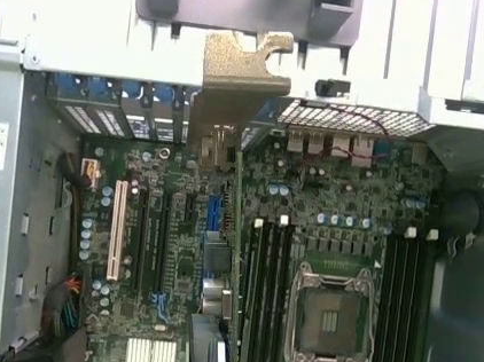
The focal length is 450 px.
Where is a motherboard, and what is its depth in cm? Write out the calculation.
Pixel: (336, 227)
Opposite edges: (83, 277), (425, 289)
Size in the image = √((425 - 83)² + (289 - 277)²) = 342 px
True size ≈ 30.6 cm
Depth = focal length · true size / size in the image = 450 · 30.6 / 342 = 40.3 cm
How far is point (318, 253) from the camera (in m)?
0.41
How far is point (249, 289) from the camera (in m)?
0.40
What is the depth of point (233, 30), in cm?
41.4
